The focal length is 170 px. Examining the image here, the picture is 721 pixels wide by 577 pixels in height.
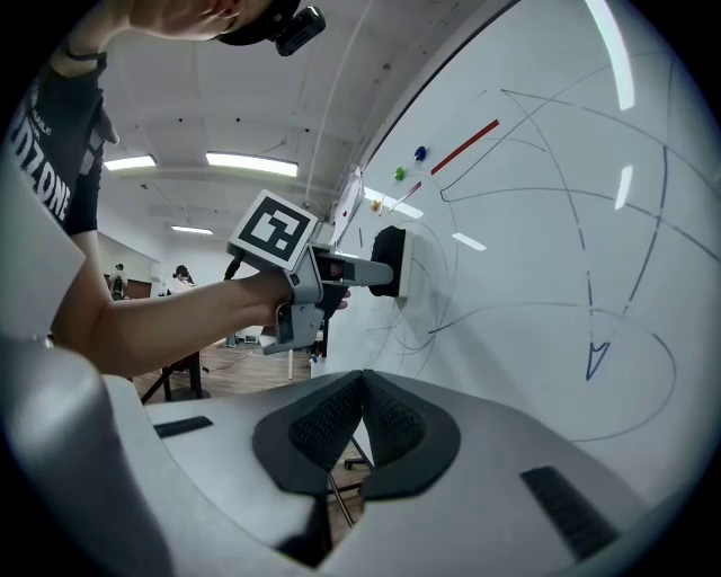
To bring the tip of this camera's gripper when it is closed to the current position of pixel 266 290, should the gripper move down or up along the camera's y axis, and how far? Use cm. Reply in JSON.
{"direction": "up", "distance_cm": 4.9}

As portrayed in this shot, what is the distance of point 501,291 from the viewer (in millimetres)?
137

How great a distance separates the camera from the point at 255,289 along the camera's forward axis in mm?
163

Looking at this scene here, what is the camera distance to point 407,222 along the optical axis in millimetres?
295

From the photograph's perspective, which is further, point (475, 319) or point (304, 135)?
point (304, 135)

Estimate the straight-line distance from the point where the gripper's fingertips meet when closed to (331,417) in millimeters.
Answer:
37

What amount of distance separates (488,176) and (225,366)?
4479 mm

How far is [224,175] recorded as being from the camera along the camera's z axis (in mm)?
2392

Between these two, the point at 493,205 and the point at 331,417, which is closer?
the point at 331,417

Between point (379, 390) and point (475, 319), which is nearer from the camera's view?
point (379, 390)

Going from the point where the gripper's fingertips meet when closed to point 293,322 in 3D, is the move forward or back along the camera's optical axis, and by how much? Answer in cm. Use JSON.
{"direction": "forward", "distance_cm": 6.5}

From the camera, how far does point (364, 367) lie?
37.3cm

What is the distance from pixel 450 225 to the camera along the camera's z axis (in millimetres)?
205

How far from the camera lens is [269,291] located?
0.17 metres

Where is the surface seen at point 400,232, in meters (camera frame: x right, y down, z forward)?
(0.060, -0.087, 0.263)

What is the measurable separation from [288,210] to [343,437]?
0.623 ft

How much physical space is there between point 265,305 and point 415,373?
21.7cm

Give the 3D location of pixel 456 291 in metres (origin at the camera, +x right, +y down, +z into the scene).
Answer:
(0.111, 0.005, 0.187)

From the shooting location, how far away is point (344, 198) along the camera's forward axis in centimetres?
75.8

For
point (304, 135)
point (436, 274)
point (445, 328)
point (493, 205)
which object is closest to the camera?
point (493, 205)

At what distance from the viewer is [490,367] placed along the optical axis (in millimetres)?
134

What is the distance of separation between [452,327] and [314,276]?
16.5cm

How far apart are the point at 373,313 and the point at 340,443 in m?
0.30

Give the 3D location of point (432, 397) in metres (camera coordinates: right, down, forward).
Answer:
(0.033, 0.053, 0.070)

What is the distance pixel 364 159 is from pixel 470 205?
1.93 meters

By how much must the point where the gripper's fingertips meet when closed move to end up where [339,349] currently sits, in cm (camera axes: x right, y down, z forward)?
(-7.2, 15.9, 44.3)

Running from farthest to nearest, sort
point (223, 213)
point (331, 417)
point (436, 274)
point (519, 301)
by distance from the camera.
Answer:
point (223, 213)
point (436, 274)
point (519, 301)
point (331, 417)
